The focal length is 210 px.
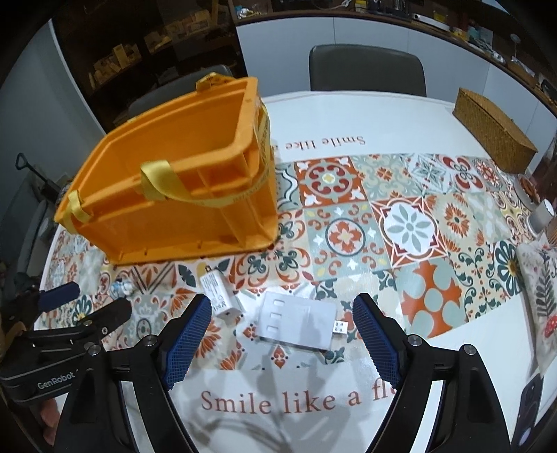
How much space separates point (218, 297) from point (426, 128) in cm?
52.6

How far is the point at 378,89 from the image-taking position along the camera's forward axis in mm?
463

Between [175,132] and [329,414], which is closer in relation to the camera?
[329,414]

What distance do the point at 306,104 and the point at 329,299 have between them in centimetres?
45.0

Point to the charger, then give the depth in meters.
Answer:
(221, 296), 0.204 meters

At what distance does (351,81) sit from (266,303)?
1.959 ft

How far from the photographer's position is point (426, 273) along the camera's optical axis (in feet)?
0.706

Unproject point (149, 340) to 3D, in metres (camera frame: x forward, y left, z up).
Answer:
(0.073, 0.057, -0.043)

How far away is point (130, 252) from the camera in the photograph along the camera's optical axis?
271mm

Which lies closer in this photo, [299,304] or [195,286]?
[299,304]

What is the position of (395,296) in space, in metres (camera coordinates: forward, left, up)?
(0.211, -0.127, -0.063)

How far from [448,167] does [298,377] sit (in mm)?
418

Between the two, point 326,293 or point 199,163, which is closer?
point 199,163

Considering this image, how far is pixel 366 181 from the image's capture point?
29.7 cm

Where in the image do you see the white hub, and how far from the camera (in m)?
[296, 324], 0.199 m

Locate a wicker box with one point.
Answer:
[494,131]

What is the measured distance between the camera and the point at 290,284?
0.777ft

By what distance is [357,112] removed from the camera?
15.88 inches

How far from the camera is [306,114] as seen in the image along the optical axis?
0.415 meters

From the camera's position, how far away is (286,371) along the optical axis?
19.0 cm
